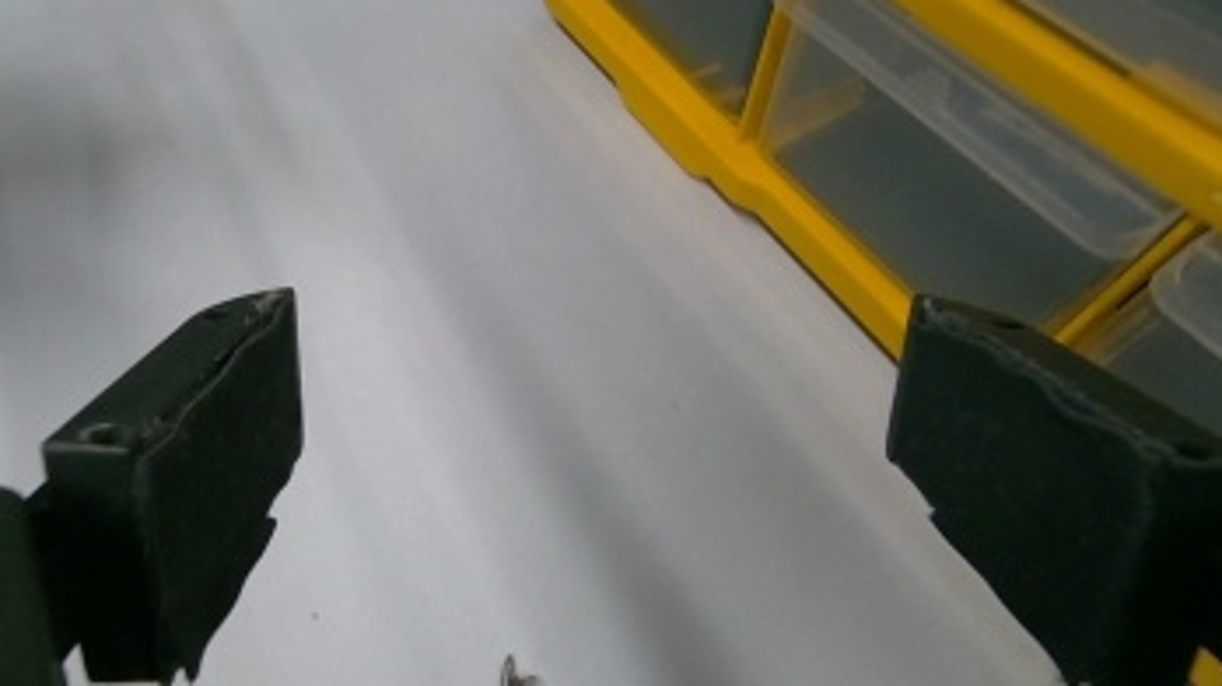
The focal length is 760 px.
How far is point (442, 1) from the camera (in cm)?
37.9
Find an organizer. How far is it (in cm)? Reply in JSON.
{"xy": [1003, 218], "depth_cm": 20.3}
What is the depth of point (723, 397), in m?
0.251
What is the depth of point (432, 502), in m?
0.234
